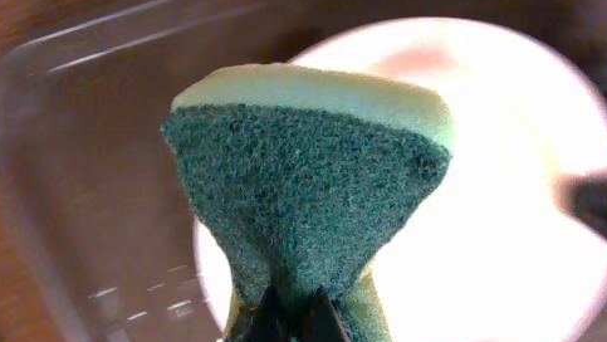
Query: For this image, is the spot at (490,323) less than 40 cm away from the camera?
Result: Yes
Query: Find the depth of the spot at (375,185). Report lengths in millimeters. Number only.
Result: 80
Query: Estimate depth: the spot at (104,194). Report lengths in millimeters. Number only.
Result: 198
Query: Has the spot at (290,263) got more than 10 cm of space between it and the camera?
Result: No
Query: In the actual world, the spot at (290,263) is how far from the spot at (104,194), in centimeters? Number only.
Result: 14.8
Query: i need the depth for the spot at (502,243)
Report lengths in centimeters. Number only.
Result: 21.2
